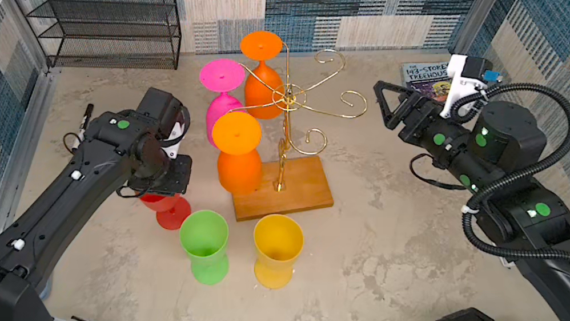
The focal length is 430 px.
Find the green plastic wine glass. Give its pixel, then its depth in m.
(204, 234), 0.793 m
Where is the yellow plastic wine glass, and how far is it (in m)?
(279, 238), 0.792 m
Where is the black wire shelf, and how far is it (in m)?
(91, 3), 1.125 m
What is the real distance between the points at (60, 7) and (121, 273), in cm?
68.1
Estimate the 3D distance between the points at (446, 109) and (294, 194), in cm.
44.2
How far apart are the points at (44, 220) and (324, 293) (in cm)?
57.9
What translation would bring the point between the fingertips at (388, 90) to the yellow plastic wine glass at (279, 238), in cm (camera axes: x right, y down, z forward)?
-16.3, 27.0, 10.5
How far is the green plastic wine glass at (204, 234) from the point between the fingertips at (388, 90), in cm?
41.1
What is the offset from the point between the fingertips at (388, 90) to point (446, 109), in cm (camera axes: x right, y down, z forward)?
4.5, 2.8, -9.8
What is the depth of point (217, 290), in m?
0.850
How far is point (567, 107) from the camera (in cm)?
52.7
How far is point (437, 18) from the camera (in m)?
1.195
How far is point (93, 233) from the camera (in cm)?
91.5
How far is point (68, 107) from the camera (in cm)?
113.3
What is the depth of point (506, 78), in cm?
106.6
